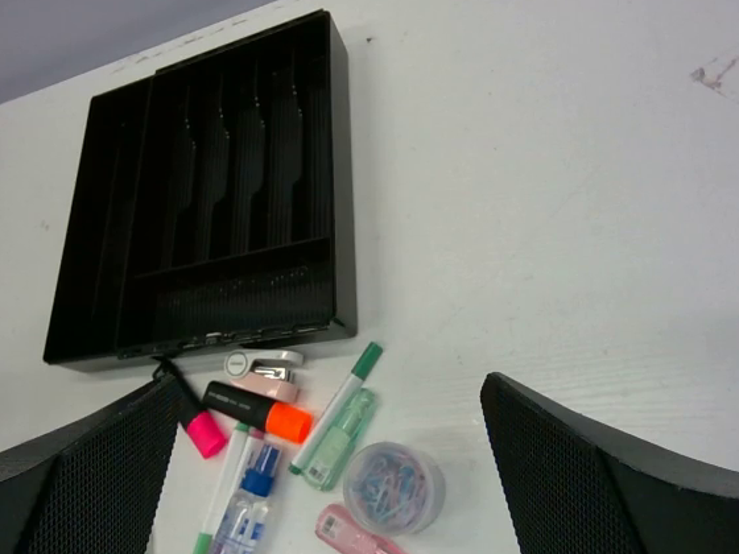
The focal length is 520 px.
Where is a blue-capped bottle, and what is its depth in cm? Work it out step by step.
Position in the image: (240, 530)
Endpoints: (222, 521), (260, 537)
Apparent size = sqrt((260 - 222)**2 + (537 - 521)**2) = 41 px
Actual size ~ 3.4 cm
Distance from the camera = focal length * actual size / apparent size = 520 * 3.4 / 41 = 43.1 cm
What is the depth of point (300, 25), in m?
0.506
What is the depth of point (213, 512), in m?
0.423
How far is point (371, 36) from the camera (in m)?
0.531
